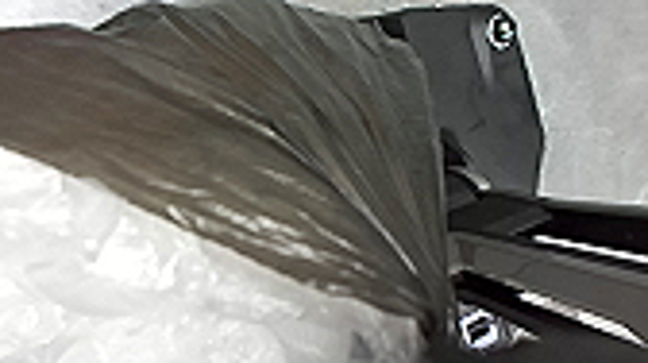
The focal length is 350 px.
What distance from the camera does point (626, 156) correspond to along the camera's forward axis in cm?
115.9

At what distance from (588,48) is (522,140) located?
734 mm

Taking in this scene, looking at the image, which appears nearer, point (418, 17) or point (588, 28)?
point (418, 17)

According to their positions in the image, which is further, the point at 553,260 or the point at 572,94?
the point at 572,94

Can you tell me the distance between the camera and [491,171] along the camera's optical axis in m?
0.562

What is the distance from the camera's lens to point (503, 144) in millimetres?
571

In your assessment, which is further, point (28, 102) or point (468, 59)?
point (468, 59)

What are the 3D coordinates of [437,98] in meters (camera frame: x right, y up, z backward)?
(0.173, 0.127, -0.532)

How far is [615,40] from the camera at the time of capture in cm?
108.4

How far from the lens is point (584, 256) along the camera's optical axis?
214 mm

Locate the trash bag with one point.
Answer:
[241, 144]

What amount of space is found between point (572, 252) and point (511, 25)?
1.579ft

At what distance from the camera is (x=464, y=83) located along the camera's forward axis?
1.798 feet

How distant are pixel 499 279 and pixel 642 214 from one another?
113 millimetres

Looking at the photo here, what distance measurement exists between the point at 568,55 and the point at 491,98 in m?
0.686

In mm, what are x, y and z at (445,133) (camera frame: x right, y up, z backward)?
(186, 74, -536)

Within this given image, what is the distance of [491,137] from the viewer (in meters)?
0.564

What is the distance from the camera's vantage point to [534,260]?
227mm
